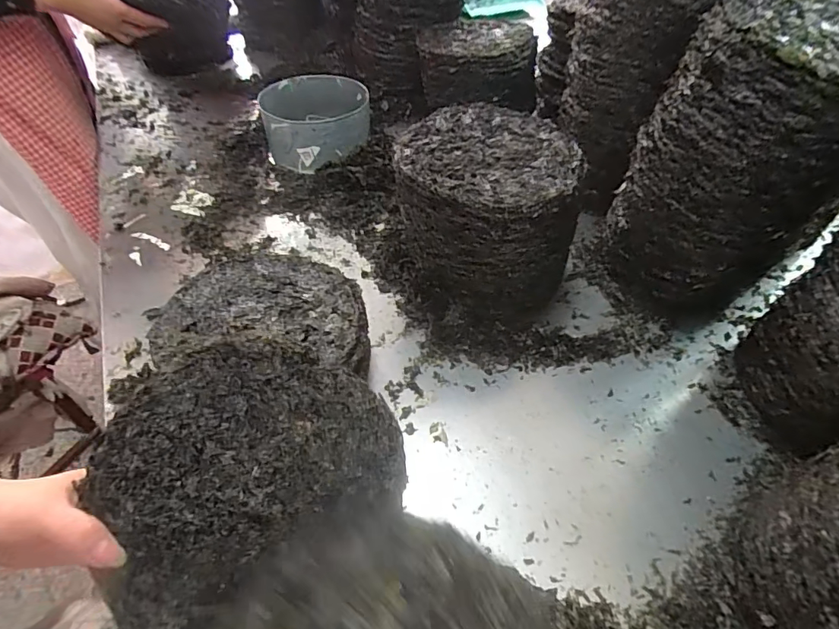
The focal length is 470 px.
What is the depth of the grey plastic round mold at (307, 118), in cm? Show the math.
Edge pixels: (259, 111), (370, 111)
True size ≈ 19.3 cm
Apparent size = 370 − 259 = 111 px
Depth = focal length × true size / apparent size = 470 × 19.3 / 111 = 81.7 cm
